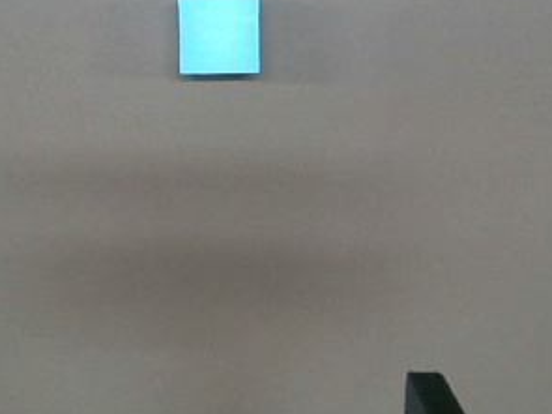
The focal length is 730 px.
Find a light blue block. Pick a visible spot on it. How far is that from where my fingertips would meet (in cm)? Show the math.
Where the fingertips would meet: pixel (194, 385), depth ≈ 16.4 cm
Light blue block: pixel (219, 23), depth ≈ 56.2 cm
Ahead = object depth − fingertip depth = 56.2 − 16.4 = 39.8 cm
Right of the fingertips ≈ -0.5 cm
Down from the fingertips ≈ -13.0 cm
Total distance = √(ahead² + right² + down²) = √(39.8² + (-0.5)² + (-13.0)²) = 41.9 cm
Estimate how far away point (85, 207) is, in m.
0.63
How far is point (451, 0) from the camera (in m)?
0.61
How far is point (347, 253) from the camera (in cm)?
64.1
